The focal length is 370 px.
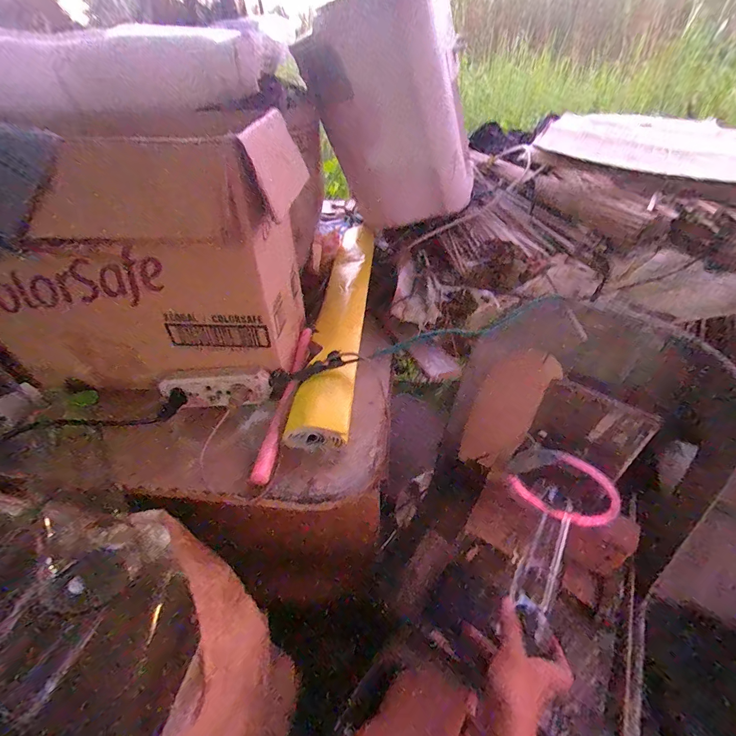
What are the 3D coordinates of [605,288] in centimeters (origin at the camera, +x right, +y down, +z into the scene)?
(42.7, -14.3, 65.8)

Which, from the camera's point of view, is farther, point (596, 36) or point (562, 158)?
point (596, 36)

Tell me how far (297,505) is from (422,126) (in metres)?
0.640

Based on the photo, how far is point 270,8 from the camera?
999 millimetres

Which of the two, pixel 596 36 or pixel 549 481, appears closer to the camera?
pixel 549 481

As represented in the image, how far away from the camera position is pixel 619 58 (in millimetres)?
1186

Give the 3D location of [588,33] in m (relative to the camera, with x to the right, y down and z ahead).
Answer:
(0.708, -1.076, 1.178)

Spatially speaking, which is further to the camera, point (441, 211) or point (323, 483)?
point (441, 211)

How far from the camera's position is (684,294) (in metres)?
0.616

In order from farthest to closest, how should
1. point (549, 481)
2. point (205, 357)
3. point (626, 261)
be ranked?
point (626, 261) > point (549, 481) > point (205, 357)

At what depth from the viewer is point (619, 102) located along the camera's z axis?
1258 millimetres

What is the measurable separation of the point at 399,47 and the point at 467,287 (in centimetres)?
38.4

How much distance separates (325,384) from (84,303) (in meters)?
0.298

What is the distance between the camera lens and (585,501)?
55.2cm

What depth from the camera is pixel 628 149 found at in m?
0.736

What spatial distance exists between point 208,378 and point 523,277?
1.726 ft

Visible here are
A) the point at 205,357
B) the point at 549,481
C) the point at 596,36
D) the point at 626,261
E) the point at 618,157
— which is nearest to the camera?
the point at 205,357

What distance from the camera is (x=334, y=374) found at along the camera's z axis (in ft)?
1.537

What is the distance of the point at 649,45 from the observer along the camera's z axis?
1141 millimetres

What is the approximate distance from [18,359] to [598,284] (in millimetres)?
879

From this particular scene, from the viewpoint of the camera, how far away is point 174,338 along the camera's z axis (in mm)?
456

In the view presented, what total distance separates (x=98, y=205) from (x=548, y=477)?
67.9cm

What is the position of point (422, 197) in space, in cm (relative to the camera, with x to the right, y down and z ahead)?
(10.7, -33.1, 71.2)
